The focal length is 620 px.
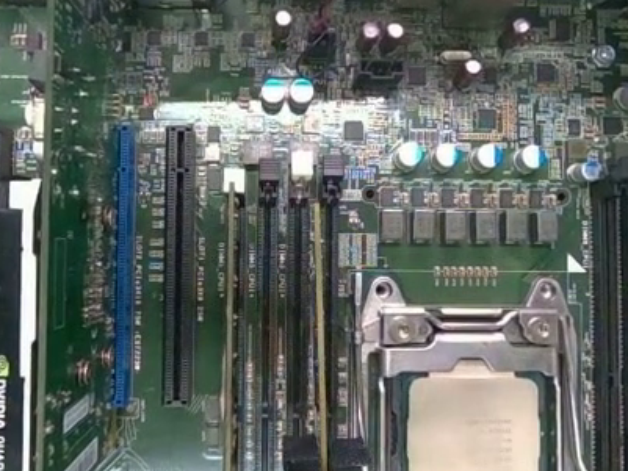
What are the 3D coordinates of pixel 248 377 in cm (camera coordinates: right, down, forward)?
(-2.2, 4.7, 20.4)

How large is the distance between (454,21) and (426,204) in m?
0.063

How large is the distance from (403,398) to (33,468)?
11.5cm

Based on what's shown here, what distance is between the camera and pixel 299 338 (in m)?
0.206

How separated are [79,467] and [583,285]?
0.169 metres

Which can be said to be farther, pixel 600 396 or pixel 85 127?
pixel 600 396

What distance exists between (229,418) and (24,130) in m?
0.117

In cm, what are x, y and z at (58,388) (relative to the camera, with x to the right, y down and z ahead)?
(-5.9, 3.6, 14.1)

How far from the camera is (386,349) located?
8.05 inches

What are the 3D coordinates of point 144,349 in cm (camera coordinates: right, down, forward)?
(-5.6, 3.8, 20.4)

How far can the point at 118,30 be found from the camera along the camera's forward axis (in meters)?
0.193

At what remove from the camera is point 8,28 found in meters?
0.204

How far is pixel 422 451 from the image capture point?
202mm

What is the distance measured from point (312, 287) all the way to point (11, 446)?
0.102 meters

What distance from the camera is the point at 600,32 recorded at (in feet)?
0.723

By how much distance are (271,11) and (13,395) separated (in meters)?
0.146

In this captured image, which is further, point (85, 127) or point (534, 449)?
point (534, 449)

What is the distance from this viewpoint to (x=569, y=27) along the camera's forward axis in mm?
219

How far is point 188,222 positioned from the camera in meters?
0.203

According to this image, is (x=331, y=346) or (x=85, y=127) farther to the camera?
(x=331, y=346)

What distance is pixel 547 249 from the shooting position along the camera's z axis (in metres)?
0.215
